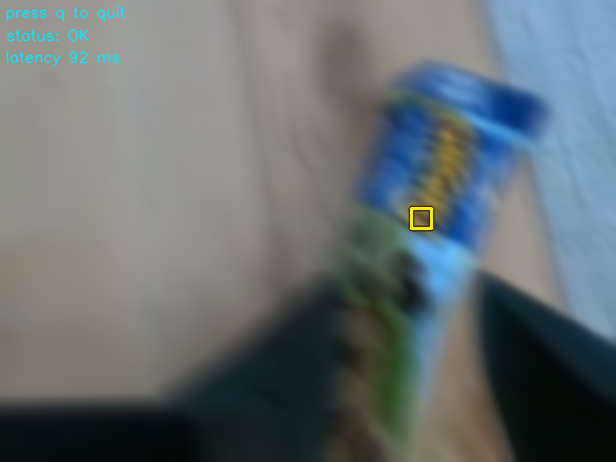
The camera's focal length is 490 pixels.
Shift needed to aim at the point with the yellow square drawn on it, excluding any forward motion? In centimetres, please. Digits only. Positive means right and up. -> [+0.2, +1.7]
